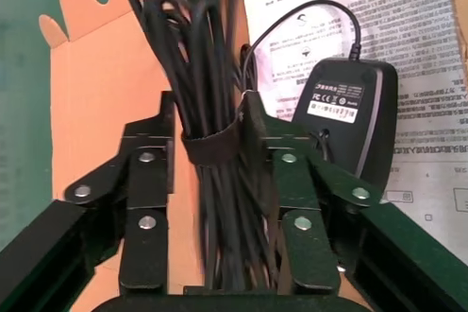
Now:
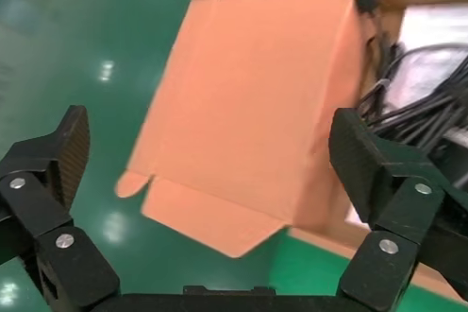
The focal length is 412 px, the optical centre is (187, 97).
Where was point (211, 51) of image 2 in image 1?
[79, 105]
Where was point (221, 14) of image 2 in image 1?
[76, 59]
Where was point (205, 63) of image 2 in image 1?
[78, 121]
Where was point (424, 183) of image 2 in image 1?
on the gripper
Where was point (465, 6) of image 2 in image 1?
out of view
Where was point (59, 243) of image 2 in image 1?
on the gripper
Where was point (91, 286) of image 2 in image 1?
on the gripper
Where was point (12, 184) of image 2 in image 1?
on the gripper
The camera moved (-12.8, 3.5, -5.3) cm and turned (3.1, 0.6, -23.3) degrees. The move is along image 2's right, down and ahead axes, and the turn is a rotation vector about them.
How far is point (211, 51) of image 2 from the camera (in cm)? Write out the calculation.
Same point in image 1: (79, 105)
Lens distortion: small
Corrected for the turn = (79, 105) rotated by (-3.1, -0.6, 23.3) degrees = (76, 82)
Disparity in x = 76 - 211 = -135 px
Pixels from centre = 76 - 187 = -111 px
Depth = (focal length * move right - pixels from centre * move ahead) / disparity = (412 * (-12.8) - (-111) * (-5.3)) / (-135) = (-5273.6 - 588.3) / (-135) = -5861.9 / (-135) = 43.4 cm
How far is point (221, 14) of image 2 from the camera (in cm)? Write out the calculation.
Same point in image 1: (76, 59)
Lens distortion: small
Corrected for the turn = (76, 59) rotated by (-3.1, -0.6, 23.3) degrees = (92, 39)
Disparity in x = 92 - 221 = -129 px
Pixels from centre = 92 - 187 = -95 px
Depth = (focal length * move right - pixels from centre * move ahead) / disparity = (412 * (-12.8) - (-95) * (-5.3)) / (-129) = (-5273.6 - 503.5) / (-129) = -5777.1 / (-129) = 44.8 cm
